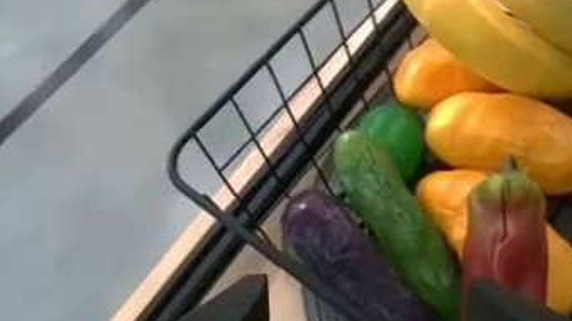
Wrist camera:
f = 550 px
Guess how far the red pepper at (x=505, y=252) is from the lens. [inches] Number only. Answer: 10.2
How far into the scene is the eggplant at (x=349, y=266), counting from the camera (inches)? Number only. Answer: 11.0
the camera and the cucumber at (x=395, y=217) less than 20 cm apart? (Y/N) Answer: N
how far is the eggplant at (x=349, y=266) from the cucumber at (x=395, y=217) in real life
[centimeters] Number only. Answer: 4.4
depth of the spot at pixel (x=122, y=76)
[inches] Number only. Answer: 68.1
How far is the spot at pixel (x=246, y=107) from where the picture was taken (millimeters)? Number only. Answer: 1557
